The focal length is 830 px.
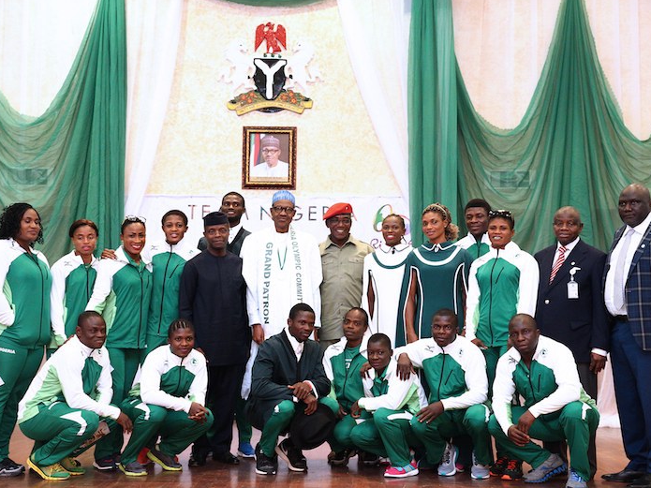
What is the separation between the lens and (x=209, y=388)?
5.04 m

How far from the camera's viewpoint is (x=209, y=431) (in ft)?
16.4

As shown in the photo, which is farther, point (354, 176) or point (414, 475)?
point (354, 176)

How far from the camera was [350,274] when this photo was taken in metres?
5.34

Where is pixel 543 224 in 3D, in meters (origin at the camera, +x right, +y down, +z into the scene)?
(1.88, -0.17, 7.18)

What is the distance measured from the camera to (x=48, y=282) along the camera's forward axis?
15.6ft

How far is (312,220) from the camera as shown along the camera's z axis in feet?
24.2

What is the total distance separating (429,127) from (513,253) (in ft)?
8.54

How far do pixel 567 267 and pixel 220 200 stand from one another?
358 cm

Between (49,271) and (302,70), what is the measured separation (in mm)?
3476

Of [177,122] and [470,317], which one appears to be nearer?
[470,317]

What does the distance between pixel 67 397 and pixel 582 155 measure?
474 cm

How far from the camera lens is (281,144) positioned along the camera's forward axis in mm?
7424

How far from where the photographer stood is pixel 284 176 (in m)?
7.40

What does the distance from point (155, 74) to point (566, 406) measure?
15.7ft

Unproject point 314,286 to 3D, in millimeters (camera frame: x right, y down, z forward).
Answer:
(-71, 265, 5210)

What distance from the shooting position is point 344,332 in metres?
4.97

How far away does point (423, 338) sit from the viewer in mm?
4890

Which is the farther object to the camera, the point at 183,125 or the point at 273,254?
the point at 183,125

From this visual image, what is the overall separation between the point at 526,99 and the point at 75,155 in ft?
13.2

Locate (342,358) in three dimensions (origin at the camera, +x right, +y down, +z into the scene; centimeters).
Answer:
(10, 68, 495)
